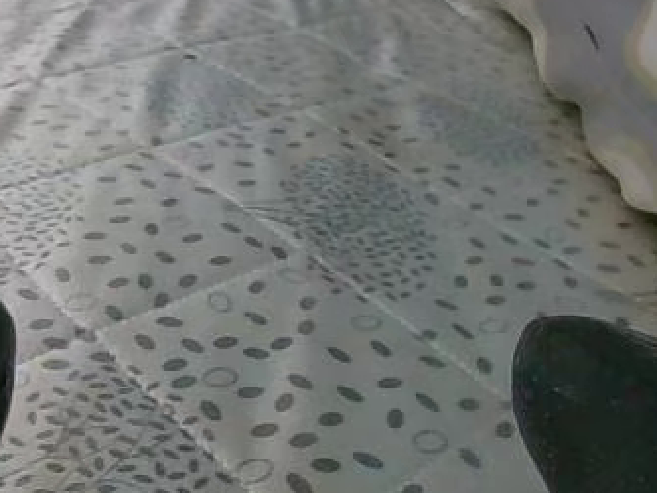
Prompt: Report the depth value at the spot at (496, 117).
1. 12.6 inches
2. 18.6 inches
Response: 2

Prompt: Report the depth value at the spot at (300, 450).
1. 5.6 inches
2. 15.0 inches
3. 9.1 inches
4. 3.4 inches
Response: 3

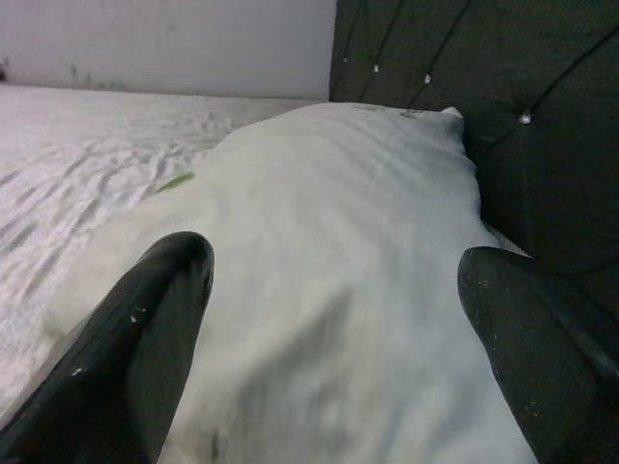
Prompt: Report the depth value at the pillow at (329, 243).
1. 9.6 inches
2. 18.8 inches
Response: 1

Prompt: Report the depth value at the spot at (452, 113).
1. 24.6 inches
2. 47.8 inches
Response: 1

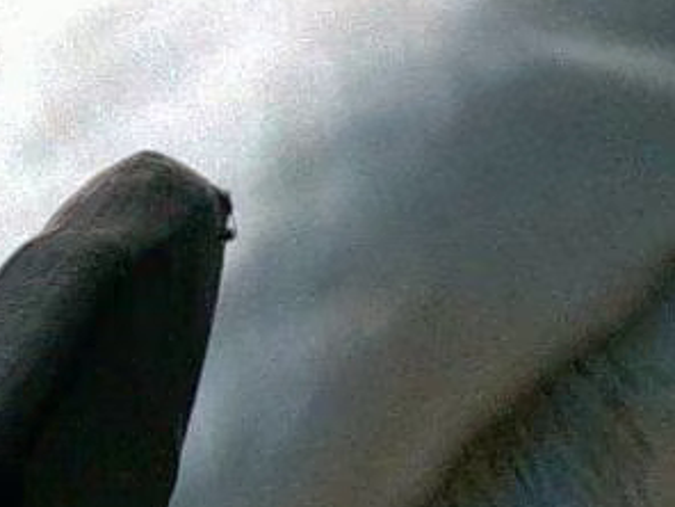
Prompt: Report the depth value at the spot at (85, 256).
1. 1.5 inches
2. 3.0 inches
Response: 2

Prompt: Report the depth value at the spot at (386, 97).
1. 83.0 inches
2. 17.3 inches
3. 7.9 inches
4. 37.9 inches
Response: 3

